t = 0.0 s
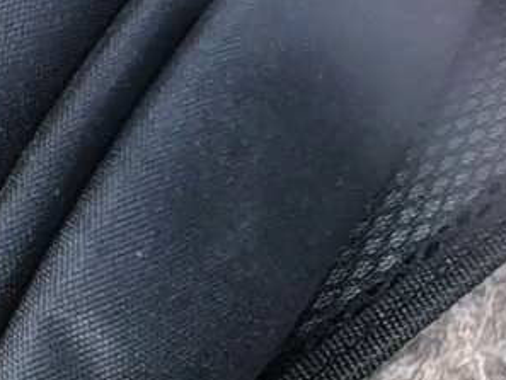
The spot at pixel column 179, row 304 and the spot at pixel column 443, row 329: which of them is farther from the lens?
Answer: That would be the spot at pixel column 443, row 329.
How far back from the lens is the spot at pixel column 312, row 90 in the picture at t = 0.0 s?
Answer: Estimated at 10.3 cm.
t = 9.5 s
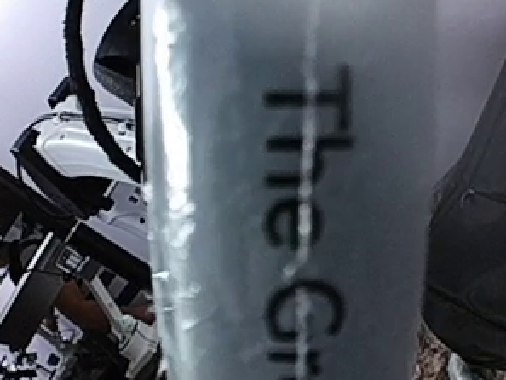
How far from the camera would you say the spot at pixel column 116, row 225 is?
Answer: I'd say 86.0 cm.
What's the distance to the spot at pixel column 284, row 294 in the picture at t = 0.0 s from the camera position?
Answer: It's roughly 10.1 cm from the lens.
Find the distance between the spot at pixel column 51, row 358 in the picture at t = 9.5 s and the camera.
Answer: I'd say 385.0 cm.
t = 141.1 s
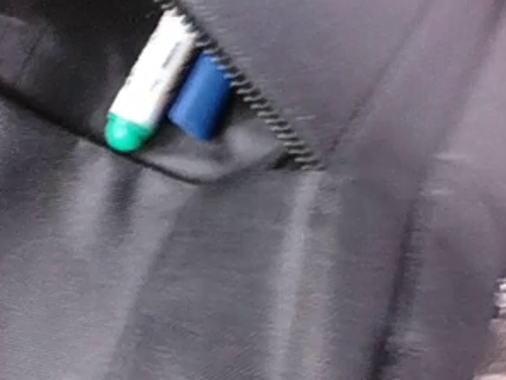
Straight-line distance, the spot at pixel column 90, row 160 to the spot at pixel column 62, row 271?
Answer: They're about 4.3 cm apart.
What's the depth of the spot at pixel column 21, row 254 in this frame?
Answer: 19.9 cm, roughly.
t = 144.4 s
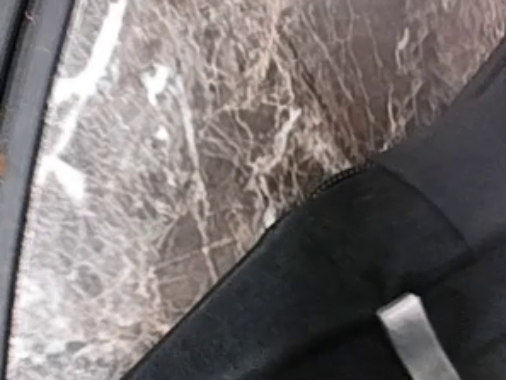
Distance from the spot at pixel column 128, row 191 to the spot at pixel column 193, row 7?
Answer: Roughly 6.3 cm in a straight line.
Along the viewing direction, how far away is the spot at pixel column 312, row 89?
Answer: It's roughly 19.1 cm from the lens.
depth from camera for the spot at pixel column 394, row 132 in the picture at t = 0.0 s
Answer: Estimated at 11.1 cm.
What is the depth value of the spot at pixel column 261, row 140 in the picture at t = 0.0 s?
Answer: The depth is 9.9 cm.
